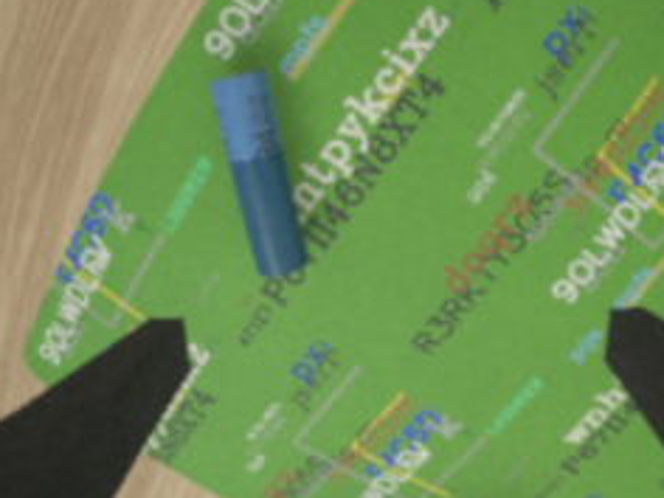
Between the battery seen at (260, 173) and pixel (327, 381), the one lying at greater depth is pixel (327, 381).
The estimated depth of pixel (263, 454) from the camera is 236 millimeters.
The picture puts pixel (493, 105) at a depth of 179 millimeters.
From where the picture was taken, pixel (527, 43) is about 171 millimeters away.
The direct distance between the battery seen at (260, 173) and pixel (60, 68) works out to 88 millimeters.
